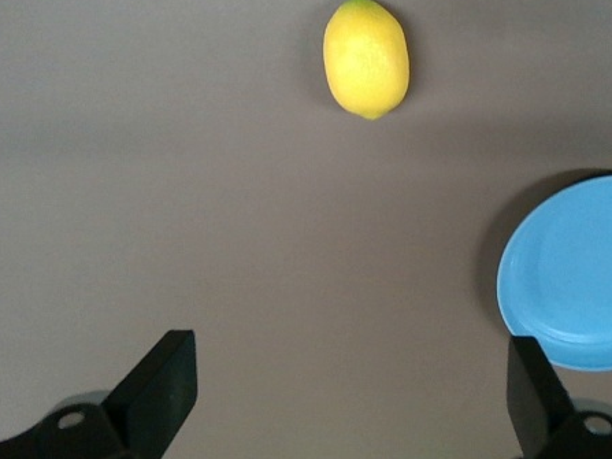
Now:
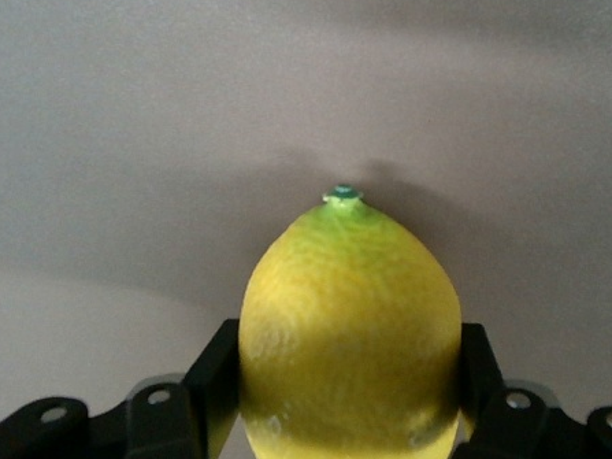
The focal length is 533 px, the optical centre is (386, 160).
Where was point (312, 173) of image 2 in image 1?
out of view
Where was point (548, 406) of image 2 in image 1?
on the gripper
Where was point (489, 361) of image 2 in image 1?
on the gripper
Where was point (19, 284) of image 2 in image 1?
[225, 74]
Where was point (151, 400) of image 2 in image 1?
on the gripper
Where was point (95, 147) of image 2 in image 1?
[258, 2]
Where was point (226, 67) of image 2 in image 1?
out of view
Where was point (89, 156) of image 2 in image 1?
[256, 6]
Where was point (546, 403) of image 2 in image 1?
on the gripper
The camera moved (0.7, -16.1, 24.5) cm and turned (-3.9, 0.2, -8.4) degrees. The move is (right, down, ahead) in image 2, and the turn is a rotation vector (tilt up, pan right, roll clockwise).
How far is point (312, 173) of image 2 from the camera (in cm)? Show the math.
Match in image 1: out of view, so can't triangulate
Depth by eye ≈ 15.9 cm
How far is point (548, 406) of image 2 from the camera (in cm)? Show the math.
Match in image 1: it moves with the camera, so can't triangulate
Depth by eye ≈ 11.1 cm
